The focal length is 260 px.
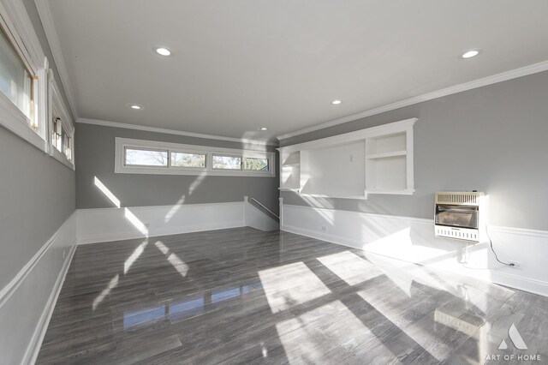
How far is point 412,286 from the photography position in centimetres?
314

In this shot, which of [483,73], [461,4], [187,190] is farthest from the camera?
[187,190]

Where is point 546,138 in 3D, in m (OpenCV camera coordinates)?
(3.08, -0.50, 2.90)

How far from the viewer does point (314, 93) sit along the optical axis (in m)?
3.85

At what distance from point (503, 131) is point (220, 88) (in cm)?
370

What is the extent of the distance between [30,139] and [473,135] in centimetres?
465

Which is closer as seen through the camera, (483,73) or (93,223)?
(483,73)

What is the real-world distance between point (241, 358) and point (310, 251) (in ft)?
9.88

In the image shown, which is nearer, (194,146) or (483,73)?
(483,73)

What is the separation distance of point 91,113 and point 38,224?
365 cm

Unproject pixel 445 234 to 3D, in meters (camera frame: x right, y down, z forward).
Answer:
(2.34, 0.71, 3.50)

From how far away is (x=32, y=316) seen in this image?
6.07ft

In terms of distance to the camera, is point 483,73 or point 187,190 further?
point 187,190

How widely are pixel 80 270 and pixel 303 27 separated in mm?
4206

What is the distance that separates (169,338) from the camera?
2088mm

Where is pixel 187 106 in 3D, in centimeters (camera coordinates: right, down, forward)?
(-151, -131, 446)

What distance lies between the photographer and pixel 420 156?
13.0 feet

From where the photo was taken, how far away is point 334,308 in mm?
2598

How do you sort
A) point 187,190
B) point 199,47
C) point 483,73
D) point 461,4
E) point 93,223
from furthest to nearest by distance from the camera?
point 187,190, point 93,223, point 483,73, point 199,47, point 461,4

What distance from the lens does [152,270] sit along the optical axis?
12.1 feet

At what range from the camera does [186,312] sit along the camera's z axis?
250 cm

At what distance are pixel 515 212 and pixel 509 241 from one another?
36cm

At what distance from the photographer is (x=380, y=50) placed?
2643mm
